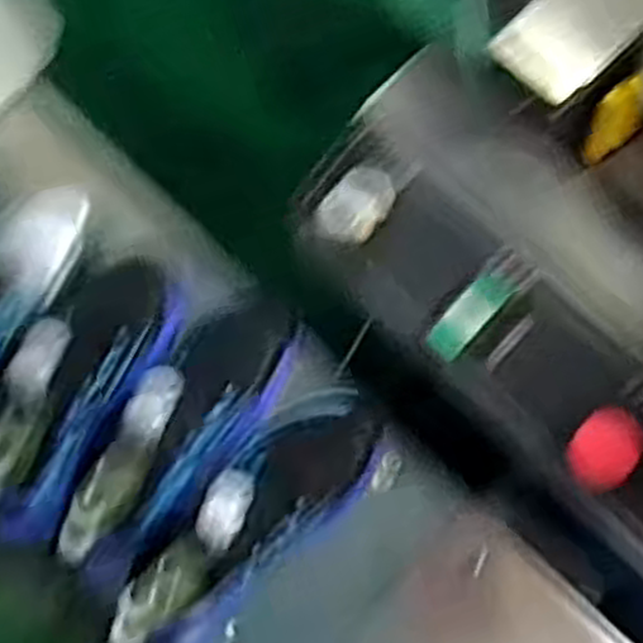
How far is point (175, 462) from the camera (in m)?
0.623
